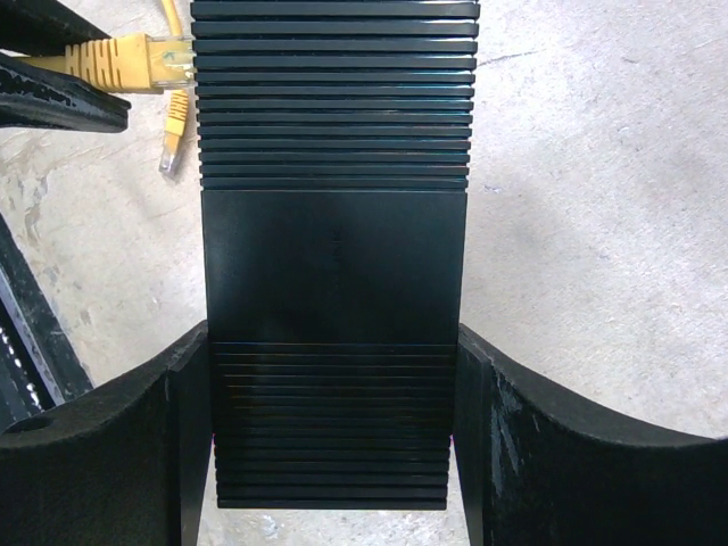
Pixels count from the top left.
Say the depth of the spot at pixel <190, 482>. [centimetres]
Approximately 11.6 centimetres.
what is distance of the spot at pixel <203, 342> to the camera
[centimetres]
Depth: 12.8 centimetres.
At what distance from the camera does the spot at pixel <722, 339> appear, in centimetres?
Depth: 20.4 centimetres.
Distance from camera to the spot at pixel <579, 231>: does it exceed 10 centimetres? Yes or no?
Yes.
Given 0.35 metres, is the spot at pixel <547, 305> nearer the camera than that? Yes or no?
Yes.
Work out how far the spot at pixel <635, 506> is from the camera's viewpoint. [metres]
0.068 metres.
